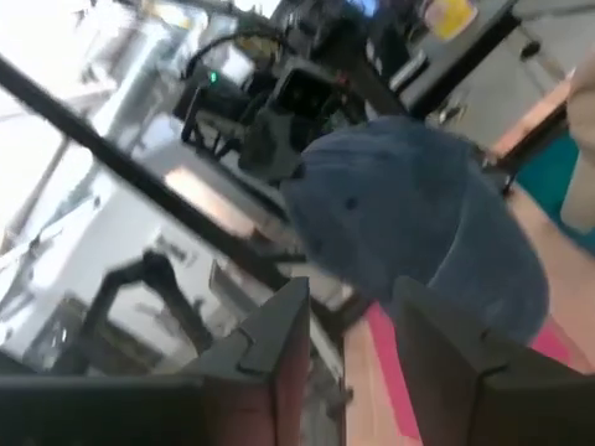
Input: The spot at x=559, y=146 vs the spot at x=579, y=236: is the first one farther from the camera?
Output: yes
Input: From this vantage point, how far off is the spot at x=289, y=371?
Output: 68mm
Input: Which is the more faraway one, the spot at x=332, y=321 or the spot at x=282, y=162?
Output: the spot at x=332, y=321
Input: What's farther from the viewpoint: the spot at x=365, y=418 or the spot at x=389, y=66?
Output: the spot at x=389, y=66
